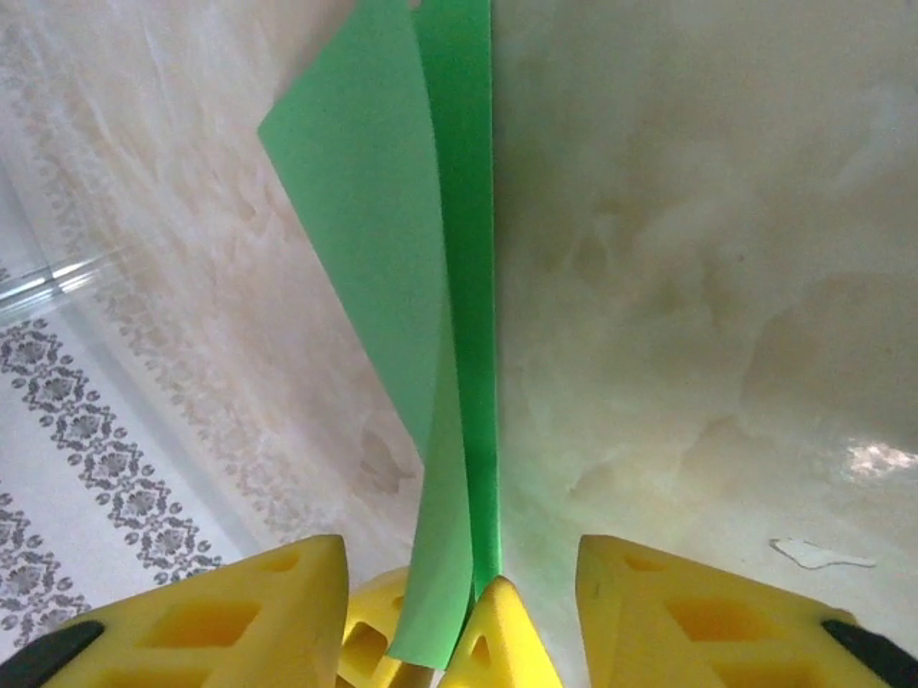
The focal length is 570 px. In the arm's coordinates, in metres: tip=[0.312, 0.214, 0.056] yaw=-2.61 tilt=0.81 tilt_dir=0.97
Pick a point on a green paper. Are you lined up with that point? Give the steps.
Green paper: pixel (349, 136)
Spot straight below the gripper: (617, 406)
Error right in the picture ≈ -0.077 m
Error up in the picture ≈ 0.036 m
Picture right, in the arm's axes = (cos(yaw), sin(yaw)) = (cos(-2.61), sin(-2.61)) = (-0.862, -0.507)
Picture up, in the arm's axes = (-sin(yaw), cos(yaw)) = (0.507, -0.862)
Move = error right · picture right + error up · picture up = -0.077 · (-0.862, -0.507) + 0.036 · (0.507, -0.862) = (0.085, 0.008) m
Target = tip + move = (0.312, 0.214) + (0.085, 0.008) = (0.397, 0.222) m
Distance to move = √(0.085² + 0.008²) = 0.085 m
Lined up (within 0.02 m)? 0.085 ≥ 0.02, so no
